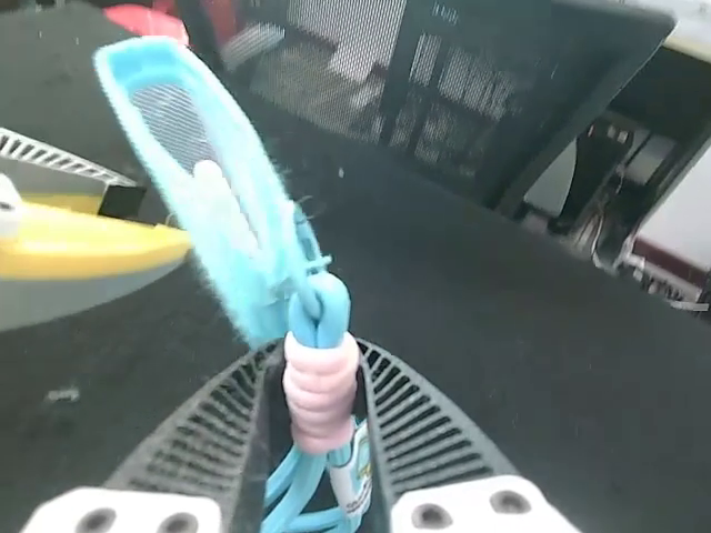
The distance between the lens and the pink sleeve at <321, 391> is 115 mm.
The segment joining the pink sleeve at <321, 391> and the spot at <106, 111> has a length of 459 mm.
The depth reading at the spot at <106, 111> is 478 mm.
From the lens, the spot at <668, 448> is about 333 mm away.
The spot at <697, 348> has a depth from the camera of 400 mm.
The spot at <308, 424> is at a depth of 121 mm.
